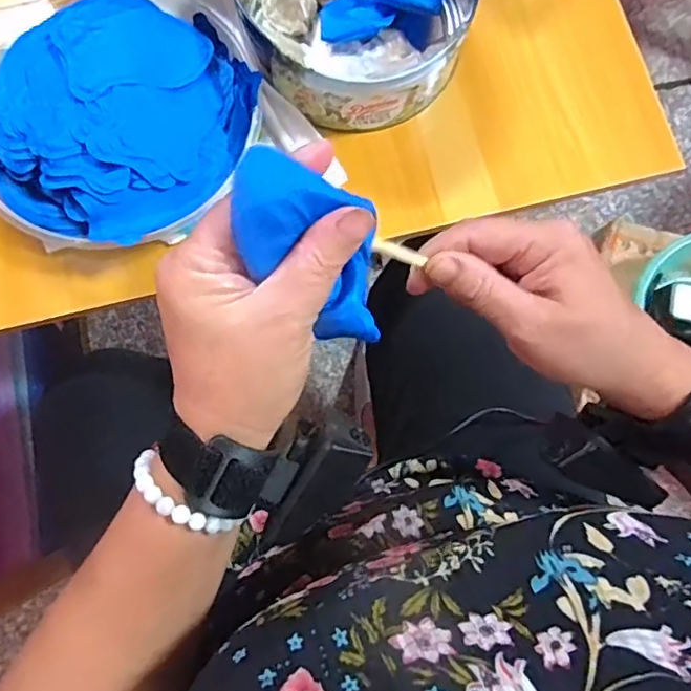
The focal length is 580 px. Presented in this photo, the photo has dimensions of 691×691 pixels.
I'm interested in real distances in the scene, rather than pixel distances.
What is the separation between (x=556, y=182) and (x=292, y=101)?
0.226 meters

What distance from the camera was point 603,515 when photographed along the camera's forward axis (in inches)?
10.74

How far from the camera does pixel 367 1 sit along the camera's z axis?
1.583 ft

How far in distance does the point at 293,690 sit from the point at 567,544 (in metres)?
0.129

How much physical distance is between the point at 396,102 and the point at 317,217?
260mm

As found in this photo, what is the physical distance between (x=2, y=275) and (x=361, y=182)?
11.97 inches

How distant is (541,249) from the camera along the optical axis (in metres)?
0.286

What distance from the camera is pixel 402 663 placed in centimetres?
22.4

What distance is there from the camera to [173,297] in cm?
23.9

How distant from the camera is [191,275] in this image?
0.771 feet

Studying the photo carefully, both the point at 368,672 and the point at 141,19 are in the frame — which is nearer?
the point at 368,672

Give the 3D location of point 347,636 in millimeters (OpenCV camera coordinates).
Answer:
(0, 110, 228)

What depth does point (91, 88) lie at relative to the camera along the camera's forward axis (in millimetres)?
420

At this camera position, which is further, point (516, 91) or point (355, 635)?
point (516, 91)

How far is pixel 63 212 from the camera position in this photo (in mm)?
434

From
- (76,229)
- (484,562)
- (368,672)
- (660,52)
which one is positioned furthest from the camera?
(660,52)

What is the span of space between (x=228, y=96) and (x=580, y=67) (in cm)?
30.6

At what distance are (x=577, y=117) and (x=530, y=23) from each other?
0.097 m

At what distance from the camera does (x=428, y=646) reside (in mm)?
232

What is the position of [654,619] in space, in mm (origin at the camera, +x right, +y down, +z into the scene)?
(112, 99, 226)

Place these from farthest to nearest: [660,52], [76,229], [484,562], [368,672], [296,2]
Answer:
1. [660,52]
2. [296,2]
3. [76,229]
4. [484,562]
5. [368,672]

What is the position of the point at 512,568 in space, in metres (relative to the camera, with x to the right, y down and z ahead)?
(0.069, 0.093, 0.256)

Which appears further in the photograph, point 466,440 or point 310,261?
point 466,440
